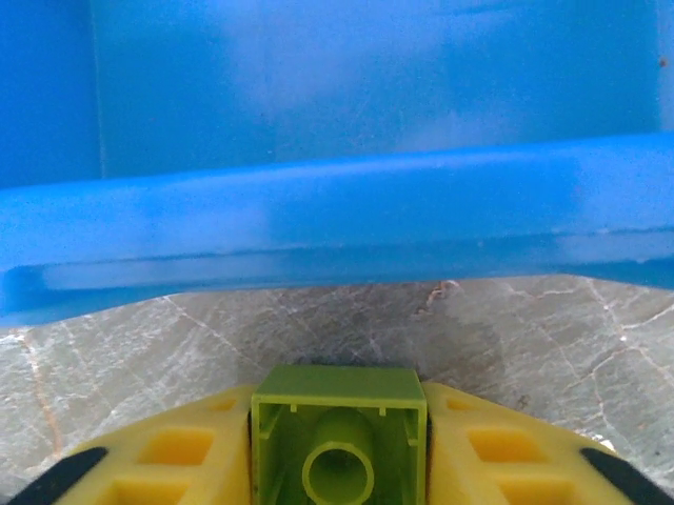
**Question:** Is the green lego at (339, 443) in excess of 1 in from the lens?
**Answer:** Yes.

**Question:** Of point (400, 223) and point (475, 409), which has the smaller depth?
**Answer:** Point (400, 223).

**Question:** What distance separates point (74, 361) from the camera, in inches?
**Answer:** 4.2 in.

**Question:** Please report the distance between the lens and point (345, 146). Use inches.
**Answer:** 3.6 in.

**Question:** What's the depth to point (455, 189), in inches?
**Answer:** 1.6 in.

